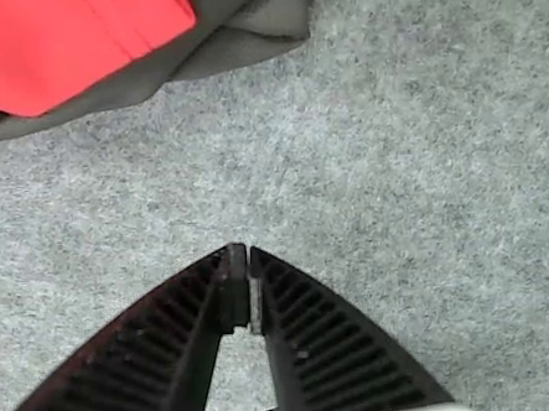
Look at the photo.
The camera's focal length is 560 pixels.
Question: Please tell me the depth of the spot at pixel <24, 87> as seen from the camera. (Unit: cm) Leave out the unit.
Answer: 12.9

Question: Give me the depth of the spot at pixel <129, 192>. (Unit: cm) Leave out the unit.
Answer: 21.4

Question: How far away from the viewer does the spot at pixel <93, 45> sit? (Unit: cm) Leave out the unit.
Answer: 12.2

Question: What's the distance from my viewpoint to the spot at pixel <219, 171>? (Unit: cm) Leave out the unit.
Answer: 21.0

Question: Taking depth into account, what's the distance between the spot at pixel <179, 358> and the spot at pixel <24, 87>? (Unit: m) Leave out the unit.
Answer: 0.075

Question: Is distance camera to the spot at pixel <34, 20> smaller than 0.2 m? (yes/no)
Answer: Yes.

